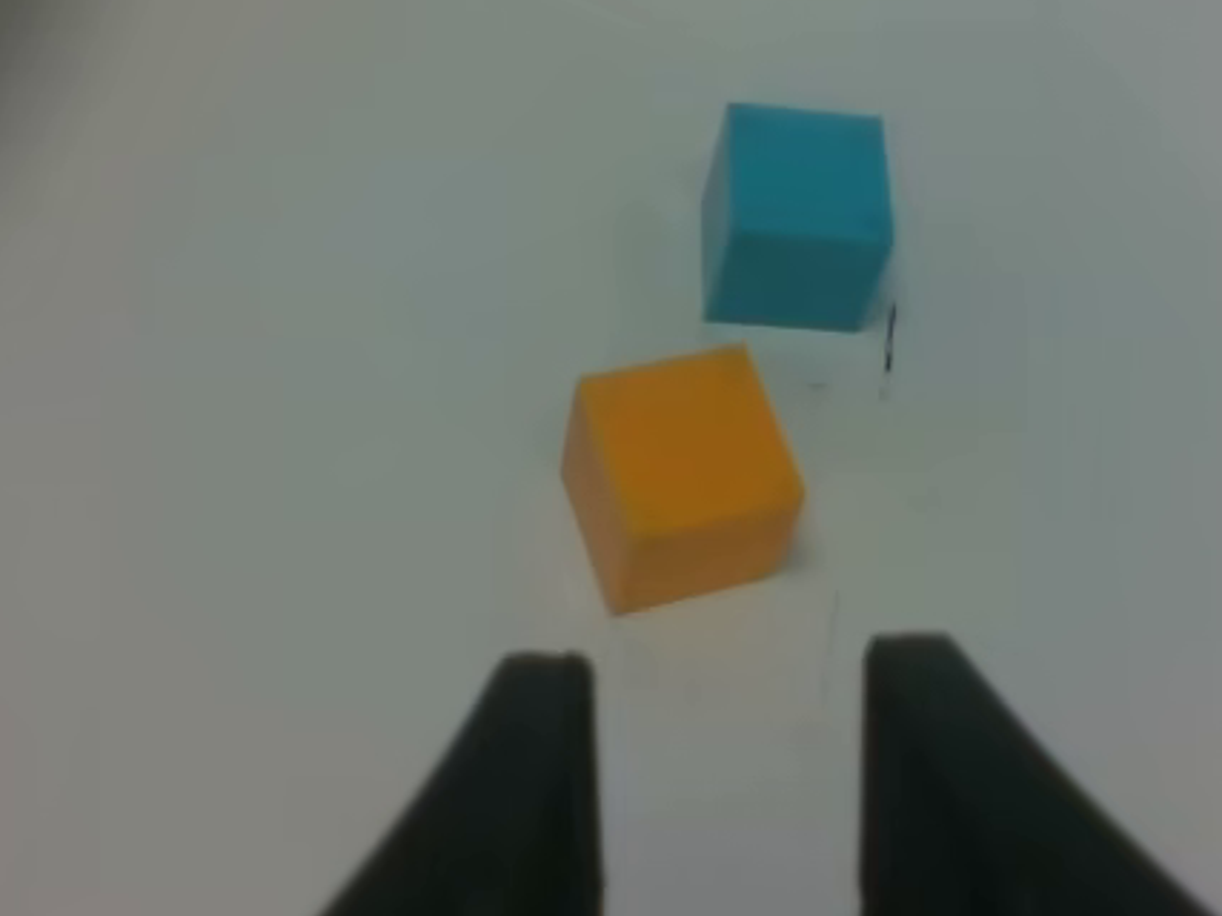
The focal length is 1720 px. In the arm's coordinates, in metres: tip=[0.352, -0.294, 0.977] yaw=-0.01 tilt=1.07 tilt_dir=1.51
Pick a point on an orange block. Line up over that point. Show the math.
Orange block: at (679, 473)
Going straight down, the gripper lands: below the image
Error right in the image ≈ 0.020 m
Error up in the image ≈ 0.151 m
Image right, in the arm's axes = (cos(yaw), sin(yaw)) = (cos(-0.01), sin(-0.01)) = (1.000, -0.010)
Image up, in the arm's axes = (-sin(yaw), cos(yaw)) = (0.010, 1.000)
Move = error right × image right + error up × image up = 0.020 × (1.000, -0.010) + 0.151 × (0.010, 1.000) = (0.022, 0.151) m
Target = tip + move = (0.352, -0.294) + (0.022, 0.151) = (0.374, -0.143) m
Distance to move = √(0.022² + 0.151²) = 0.153 m
Lined up already (within 0.02 m)? 0.153 ≥ 0.02, so no
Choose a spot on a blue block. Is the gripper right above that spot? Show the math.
Blue block: at (799, 207)
Going straight down, the gripper lands: below the image
Error right in the image ≈ 0.051 m
Error up in the image ≈ 0.229 m
Image right, in the arm's axes = (cos(yaw), sin(yaw)) = (cos(-0.01), sin(-0.01)) = (1.000, -0.010)
Image up, in the arm's axes = (-sin(yaw), cos(yaw)) = (0.010, 1.000)
Move = error right × image right + error up × image up = 0.051 × (1.000, -0.010) + 0.229 × (0.010, 1.000) = (0.053, 0.228) m
Target = tip + move = (0.352, -0.294) + (0.053, 0.228) = (0.405, -0.066) m
Distance to move = √(0.053² + 0.228²) = 0.234 m
Lined up (within 0.02 m)? 0.234 ≥ 0.02, so no
